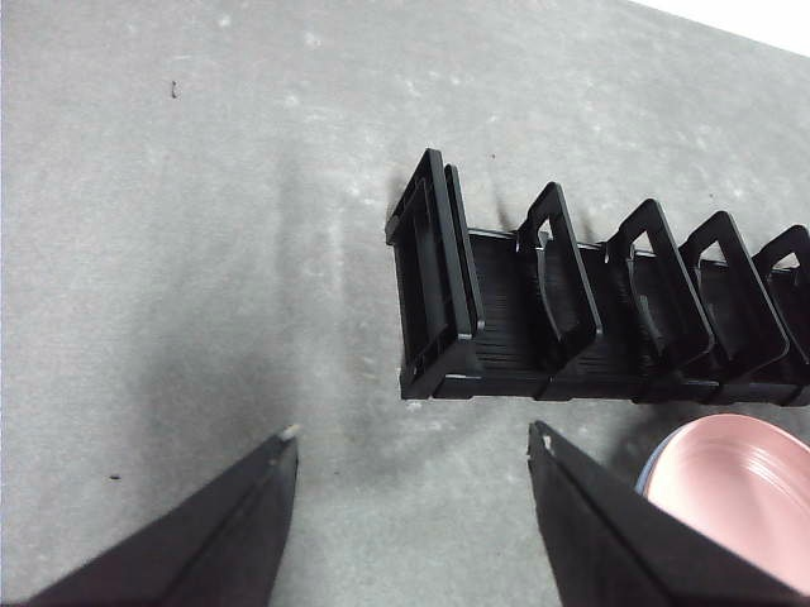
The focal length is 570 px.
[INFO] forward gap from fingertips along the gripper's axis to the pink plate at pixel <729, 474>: 8 inches
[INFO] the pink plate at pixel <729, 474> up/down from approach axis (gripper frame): 6 inches down
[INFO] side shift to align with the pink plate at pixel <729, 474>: 8 inches to the right
